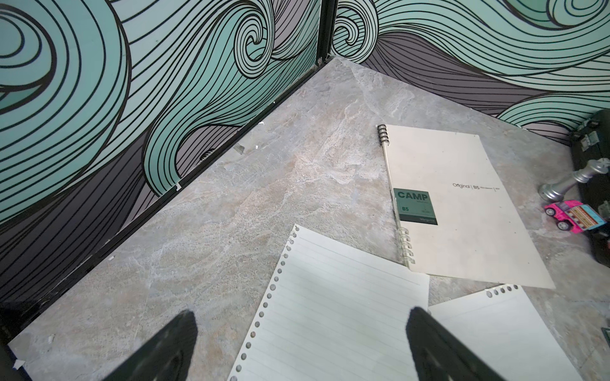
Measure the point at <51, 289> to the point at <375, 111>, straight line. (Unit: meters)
0.573 meters
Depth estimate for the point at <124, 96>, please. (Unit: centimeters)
25.1 centimeters
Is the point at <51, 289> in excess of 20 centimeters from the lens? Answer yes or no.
yes
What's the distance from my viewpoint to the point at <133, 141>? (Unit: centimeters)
28.3 centimeters
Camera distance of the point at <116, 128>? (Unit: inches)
10.2 inches
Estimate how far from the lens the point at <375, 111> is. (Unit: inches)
17.3 inches
